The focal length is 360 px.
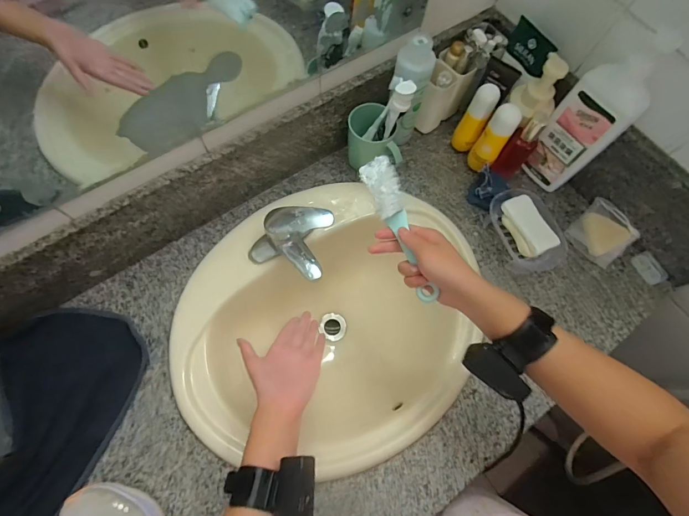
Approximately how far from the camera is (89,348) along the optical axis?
565mm

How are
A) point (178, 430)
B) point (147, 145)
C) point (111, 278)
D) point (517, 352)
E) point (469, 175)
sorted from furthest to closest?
1. point (469, 175)
2. point (111, 278)
3. point (178, 430)
4. point (147, 145)
5. point (517, 352)

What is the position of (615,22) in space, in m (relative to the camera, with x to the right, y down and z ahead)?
(0.393, -0.341, 0.523)

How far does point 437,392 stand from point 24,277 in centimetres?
63.1

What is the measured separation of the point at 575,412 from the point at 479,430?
0.712 feet

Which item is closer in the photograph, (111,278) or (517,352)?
(517,352)

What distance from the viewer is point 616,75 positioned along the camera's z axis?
1.657 feet

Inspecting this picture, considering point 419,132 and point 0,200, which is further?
point 419,132

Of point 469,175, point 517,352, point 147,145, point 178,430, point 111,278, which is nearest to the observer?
point 517,352

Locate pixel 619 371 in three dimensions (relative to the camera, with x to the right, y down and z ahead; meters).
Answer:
(0.263, 0.108, 0.345)

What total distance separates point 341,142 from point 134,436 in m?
0.59

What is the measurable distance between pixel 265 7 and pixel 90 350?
78.3cm

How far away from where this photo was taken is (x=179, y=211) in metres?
0.58

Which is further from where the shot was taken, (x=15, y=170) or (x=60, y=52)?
(x=15, y=170)

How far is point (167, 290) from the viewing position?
24.06 inches

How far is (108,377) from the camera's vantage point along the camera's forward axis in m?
0.56

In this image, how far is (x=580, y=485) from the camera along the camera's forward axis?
1.00m

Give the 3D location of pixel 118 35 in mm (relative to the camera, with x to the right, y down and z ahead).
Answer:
(-477, -470, 761)

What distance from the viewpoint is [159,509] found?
491mm

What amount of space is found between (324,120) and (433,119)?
0.23 meters

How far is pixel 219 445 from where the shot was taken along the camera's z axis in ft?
1.72

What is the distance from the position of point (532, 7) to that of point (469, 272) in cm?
51.1

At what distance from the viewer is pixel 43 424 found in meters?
0.52
